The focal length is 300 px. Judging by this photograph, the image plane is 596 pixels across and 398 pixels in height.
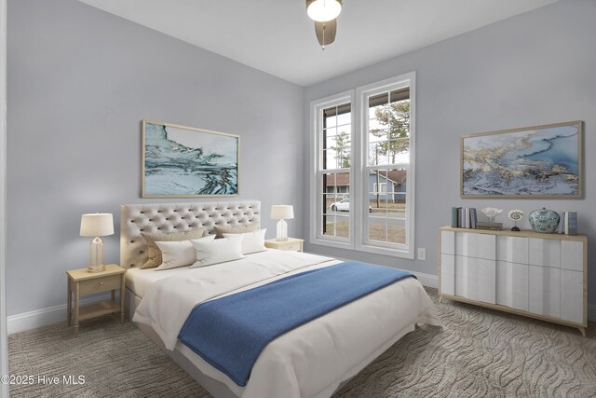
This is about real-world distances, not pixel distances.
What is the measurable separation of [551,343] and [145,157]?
439 centimetres

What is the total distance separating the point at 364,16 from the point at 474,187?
2334 millimetres

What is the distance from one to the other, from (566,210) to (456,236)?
3.42 feet

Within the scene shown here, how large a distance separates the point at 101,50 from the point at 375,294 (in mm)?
3591

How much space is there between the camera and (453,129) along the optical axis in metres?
3.75

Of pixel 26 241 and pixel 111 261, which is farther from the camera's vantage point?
pixel 111 261

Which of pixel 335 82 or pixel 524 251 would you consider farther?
pixel 335 82

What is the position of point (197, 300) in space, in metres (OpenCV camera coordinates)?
(-0.71, 0.72, 2.12)

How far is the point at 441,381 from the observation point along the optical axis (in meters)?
2.07

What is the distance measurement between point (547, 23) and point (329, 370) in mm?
3975

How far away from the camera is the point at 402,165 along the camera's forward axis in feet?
14.0

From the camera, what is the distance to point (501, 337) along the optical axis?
2.69m

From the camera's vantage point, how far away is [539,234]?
2930mm

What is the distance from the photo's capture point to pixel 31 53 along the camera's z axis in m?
2.74

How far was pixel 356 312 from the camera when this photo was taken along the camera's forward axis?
6.72 feet

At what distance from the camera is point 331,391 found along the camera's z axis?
1.75m

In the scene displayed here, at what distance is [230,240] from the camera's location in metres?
3.34

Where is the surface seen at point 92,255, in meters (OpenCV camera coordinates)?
(-1.96, 0.54, 2.87)

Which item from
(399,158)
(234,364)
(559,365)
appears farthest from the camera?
(399,158)

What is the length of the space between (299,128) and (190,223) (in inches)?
104

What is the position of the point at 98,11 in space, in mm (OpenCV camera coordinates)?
(-2070, -1940, 3109)

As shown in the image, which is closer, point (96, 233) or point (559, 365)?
point (559, 365)

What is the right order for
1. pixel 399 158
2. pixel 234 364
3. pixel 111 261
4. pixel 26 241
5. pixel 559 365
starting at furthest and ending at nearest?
pixel 399 158
pixel 111 261
pixel 26 241
pixel 559 365
pixel 234 364
